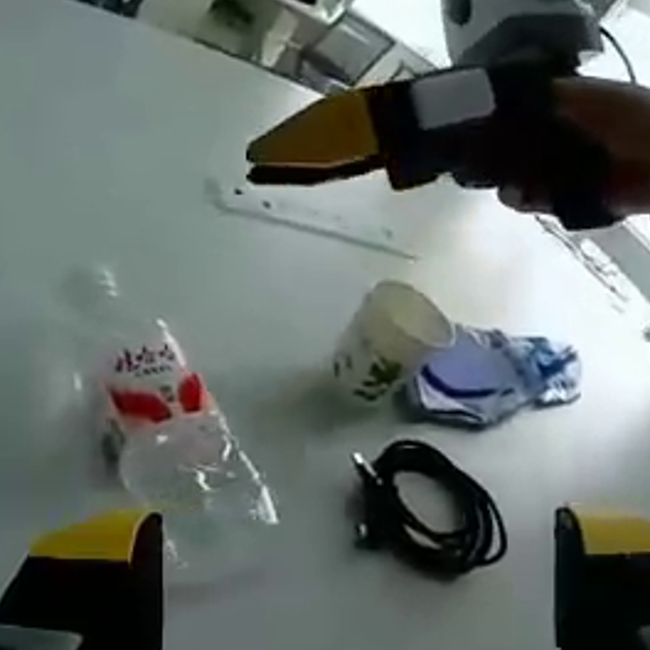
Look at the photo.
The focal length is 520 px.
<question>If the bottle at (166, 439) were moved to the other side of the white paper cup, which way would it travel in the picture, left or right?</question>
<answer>right</answer>
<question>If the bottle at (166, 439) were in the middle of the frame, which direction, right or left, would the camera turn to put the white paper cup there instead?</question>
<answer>right</answer>
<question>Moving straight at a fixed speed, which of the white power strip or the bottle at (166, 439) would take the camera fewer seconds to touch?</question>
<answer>the bottle</answer>
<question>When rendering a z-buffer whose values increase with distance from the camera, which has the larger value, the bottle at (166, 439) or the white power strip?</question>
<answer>the white power strip</answer>
